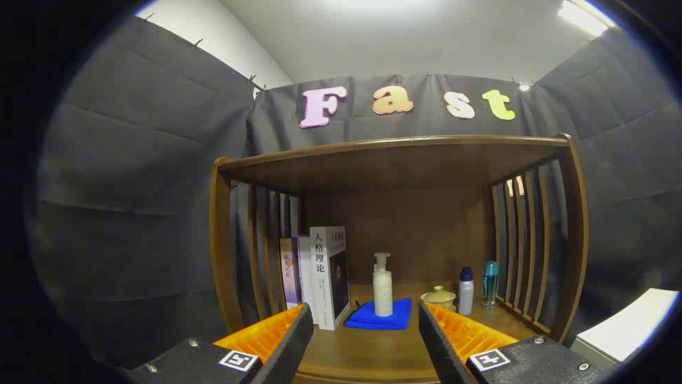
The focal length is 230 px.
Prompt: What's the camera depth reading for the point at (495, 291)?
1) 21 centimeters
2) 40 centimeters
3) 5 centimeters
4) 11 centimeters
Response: 2

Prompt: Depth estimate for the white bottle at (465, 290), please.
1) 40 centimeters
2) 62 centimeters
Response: 1

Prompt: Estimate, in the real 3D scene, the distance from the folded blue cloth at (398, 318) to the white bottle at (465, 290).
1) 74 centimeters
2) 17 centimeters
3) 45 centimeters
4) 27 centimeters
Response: 2

